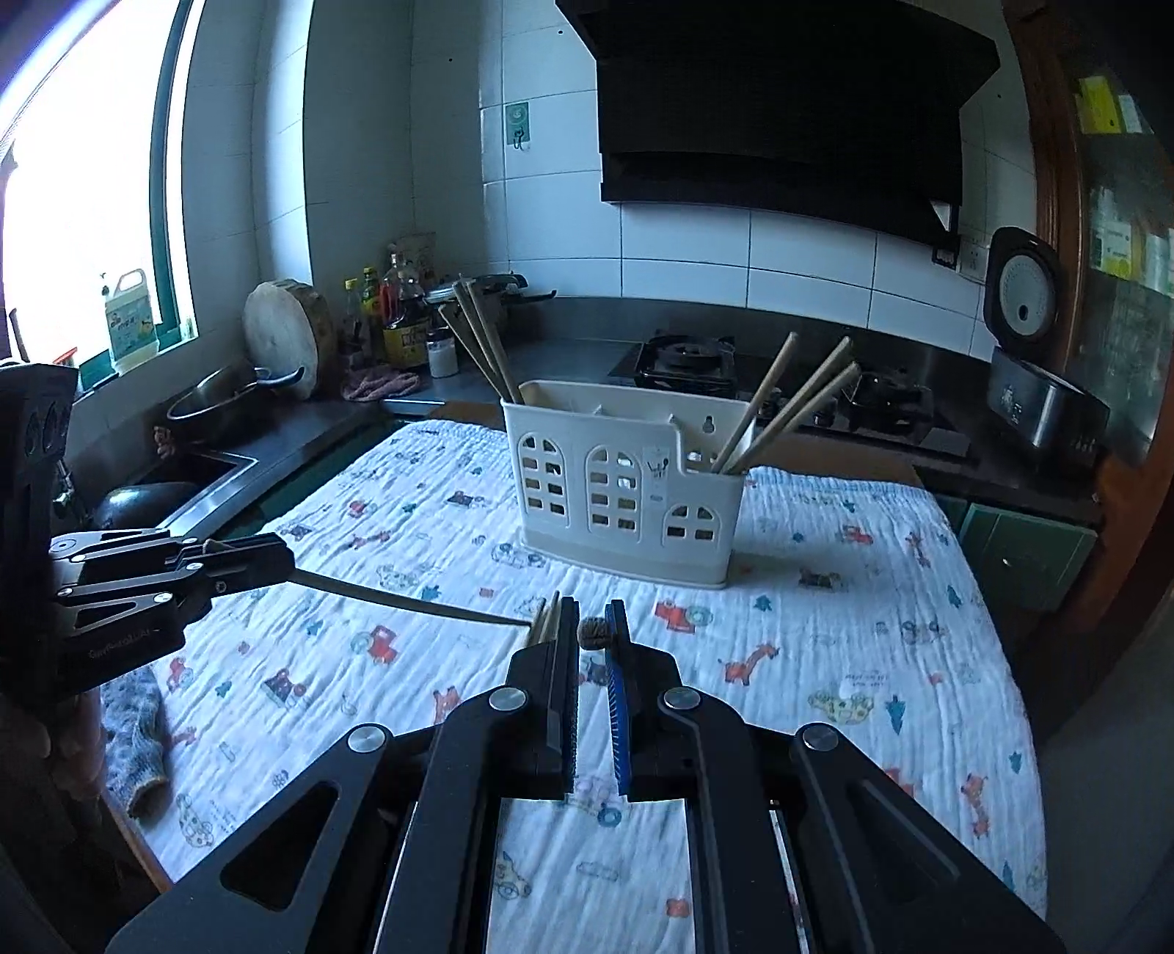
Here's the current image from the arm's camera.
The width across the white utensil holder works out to 19 centimeters.
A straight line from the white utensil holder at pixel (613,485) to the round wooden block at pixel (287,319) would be 88 centimeters long.
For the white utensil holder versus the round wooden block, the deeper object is the round wooden block.
